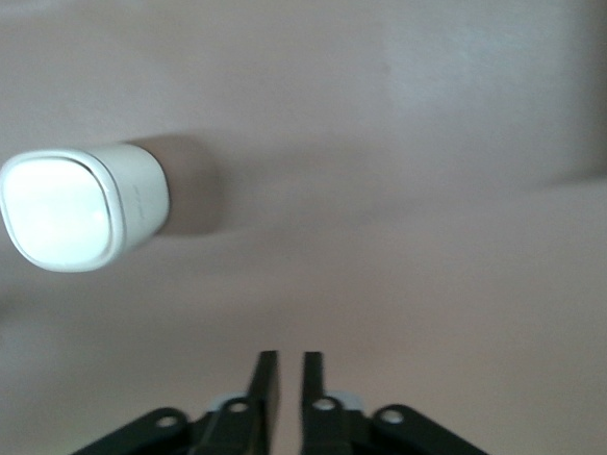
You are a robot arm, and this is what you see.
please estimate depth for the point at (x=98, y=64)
51.1 centimetres
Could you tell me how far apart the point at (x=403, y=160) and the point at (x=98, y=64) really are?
40.1 centimetres
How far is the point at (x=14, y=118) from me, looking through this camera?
55.1 centimetres
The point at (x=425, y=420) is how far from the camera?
9.8 centimetres
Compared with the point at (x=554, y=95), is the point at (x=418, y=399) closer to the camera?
nope
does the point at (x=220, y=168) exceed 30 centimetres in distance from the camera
yep
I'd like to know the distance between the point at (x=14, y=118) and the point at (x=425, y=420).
64.8 centimetres
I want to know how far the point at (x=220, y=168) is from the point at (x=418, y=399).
42.7 centimetres
